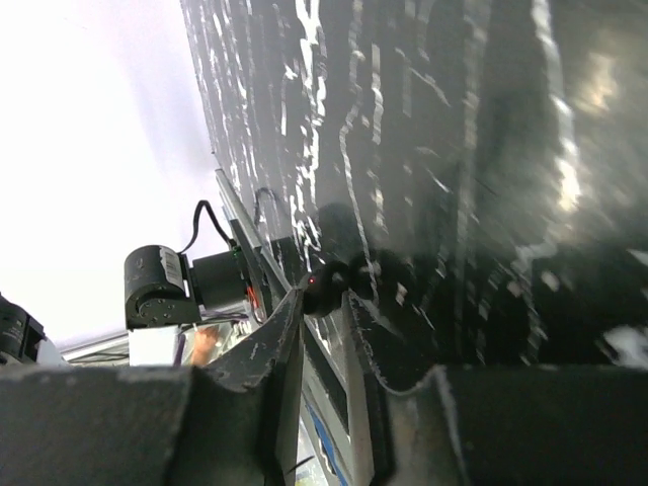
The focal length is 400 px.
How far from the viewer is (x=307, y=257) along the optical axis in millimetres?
221

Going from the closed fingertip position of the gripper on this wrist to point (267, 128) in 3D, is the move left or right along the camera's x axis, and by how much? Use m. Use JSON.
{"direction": "left", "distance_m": 0.034}

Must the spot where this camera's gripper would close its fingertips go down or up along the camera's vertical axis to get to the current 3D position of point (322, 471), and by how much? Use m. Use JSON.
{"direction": "down", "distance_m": 0.178}

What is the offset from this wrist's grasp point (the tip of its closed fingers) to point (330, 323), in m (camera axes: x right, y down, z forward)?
(0.003, 0.020, 0.058)

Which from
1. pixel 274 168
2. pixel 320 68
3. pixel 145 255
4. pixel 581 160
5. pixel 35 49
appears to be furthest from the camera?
pixel 35 49

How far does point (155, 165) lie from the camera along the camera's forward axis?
2.213ft

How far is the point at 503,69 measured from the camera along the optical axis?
0.064 metres

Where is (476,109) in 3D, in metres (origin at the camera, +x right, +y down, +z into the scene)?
(0.027, -0.025, 0.072)

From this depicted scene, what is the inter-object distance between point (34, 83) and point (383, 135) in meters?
0.676

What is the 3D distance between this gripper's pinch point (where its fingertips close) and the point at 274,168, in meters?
0.120

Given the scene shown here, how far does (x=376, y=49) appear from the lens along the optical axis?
99 mm

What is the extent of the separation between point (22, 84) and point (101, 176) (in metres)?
0.161

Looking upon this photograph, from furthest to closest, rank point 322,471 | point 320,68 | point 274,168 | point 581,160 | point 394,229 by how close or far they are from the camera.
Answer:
point 322,471, point 274,168, point 320,68, point 394,229, point 581,160

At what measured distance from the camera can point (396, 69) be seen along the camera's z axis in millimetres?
92

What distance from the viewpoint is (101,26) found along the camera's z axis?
0.567 m

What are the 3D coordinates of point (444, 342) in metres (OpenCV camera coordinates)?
(0.030, 0.025, 0.103)

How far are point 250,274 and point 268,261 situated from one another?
88mm

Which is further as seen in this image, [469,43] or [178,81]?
[178,81]

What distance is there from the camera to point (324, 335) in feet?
0.744

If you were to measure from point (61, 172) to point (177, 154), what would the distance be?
183 mm

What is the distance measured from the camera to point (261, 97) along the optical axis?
0.232 m

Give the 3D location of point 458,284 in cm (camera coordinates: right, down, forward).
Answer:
(3.0, 0.8, 9.1)

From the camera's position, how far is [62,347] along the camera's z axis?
77.1 centimetres

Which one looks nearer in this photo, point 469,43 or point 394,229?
point 469,43

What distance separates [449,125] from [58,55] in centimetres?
68.7

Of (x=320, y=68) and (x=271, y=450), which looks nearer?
(x=271, y=450)

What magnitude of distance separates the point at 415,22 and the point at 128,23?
647 mm
